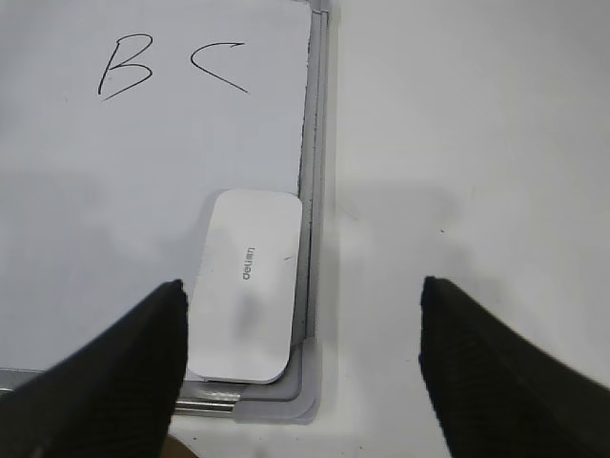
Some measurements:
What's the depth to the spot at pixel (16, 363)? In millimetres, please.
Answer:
285 millimetres
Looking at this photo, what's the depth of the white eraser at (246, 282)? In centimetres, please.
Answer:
28.5 centimetres
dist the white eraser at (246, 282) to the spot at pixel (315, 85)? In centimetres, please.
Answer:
23.1 centimetres
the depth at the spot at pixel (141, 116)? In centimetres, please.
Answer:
40.9 centimetres
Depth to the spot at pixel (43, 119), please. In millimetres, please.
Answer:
403 millimetres
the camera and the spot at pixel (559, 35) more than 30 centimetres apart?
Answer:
yes
